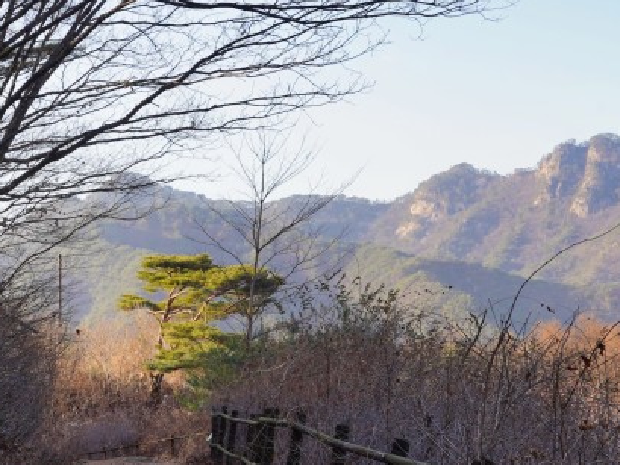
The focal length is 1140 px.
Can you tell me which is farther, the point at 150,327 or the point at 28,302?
the point at 150,327

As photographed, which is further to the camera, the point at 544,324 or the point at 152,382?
the point at 152,382

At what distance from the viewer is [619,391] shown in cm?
633

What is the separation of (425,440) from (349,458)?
0.99 m

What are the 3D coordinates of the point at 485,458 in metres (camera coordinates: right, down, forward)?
(0.85, 1.09, 5.54)

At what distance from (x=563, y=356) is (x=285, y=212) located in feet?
108

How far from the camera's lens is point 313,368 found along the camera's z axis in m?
16.4

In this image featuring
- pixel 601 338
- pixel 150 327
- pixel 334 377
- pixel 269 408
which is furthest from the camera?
pixel 150 327

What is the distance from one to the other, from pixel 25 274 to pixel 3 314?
1.53m

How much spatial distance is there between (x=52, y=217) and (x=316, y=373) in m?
5.61

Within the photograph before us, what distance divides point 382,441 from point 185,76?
8.12 meters

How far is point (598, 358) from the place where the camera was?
6.25 m

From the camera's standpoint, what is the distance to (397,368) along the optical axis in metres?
12.1

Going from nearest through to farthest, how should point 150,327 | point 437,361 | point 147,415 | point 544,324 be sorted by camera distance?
point 544,324, point 437,361, point 147,415, point 150,327

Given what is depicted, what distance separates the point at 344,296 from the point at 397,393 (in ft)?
20.7

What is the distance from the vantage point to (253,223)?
37081 millimetres

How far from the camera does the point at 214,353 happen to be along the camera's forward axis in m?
43.7

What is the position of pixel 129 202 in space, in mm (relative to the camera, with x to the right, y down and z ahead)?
(-3094, -518, 19335)

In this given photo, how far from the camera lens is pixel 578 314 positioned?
6287 mm

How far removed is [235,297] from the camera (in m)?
52.0

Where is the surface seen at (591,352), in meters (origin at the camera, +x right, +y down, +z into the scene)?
(1.47, 0.63, 6.02)

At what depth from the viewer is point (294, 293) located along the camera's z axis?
2068 centimetres
